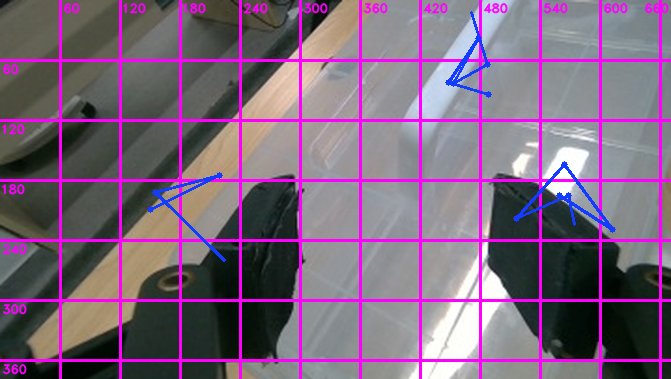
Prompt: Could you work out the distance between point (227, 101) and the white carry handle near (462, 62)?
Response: 1.49 metres

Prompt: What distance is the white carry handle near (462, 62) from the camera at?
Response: 0.15 metres

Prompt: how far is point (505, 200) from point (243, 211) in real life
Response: 0.06 metres

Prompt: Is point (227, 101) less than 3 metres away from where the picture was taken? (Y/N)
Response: Y

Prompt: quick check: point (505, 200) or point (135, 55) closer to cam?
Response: Point (505, 200)

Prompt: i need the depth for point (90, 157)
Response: 1.59 metres

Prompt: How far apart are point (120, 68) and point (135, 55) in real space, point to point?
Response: 0.09 metres

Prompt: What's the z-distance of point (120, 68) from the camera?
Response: 1.92 metres

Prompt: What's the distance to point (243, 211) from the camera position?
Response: 0.09 metres

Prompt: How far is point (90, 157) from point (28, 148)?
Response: 0.23 metres

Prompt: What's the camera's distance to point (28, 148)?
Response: 1.59 metres

